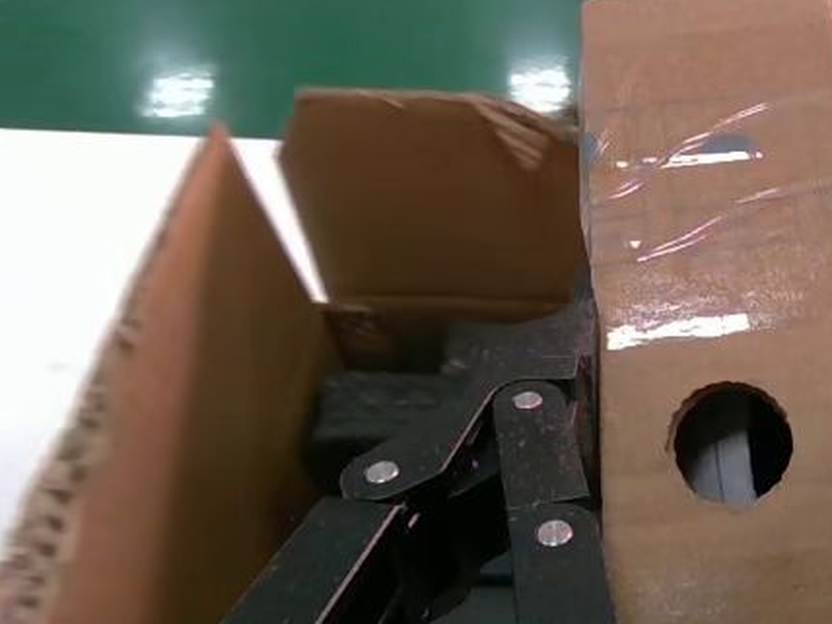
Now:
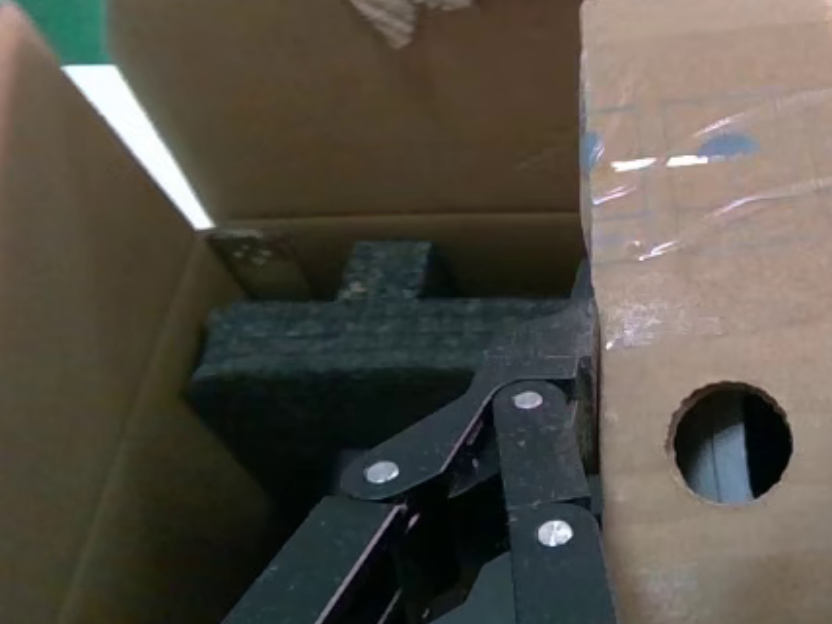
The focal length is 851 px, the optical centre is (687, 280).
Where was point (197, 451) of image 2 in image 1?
[305, 503]
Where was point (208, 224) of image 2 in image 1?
[325, 299]
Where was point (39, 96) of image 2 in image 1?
[233, 199]
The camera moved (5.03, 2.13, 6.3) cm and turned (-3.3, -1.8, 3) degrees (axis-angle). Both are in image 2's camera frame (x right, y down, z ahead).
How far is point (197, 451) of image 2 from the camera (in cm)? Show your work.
Match in image 1: (305, 503)
Lens distortion: small
With the camera's turn undone = (305, 503) rotated by (3.3, 1.8, -3) degrees = (352, 467)
Shift in x = 352 - 197 = 155 px
Pixels from centre = 352 - 687 = -335 px
Depth = (focal length * move right - pixels from centre * move ahead) / shift = (851 * 5.03 - (-335) * 6.3) / 155 = (4280.53 - (-2110.5)) / 155 = 6391.03 / 155 = 41.2 cm
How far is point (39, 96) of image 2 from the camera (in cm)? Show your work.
Match in image 1: (233, 199)
Lens distortion: too large to triangulate
Depth by eye ~ 31.1 cm
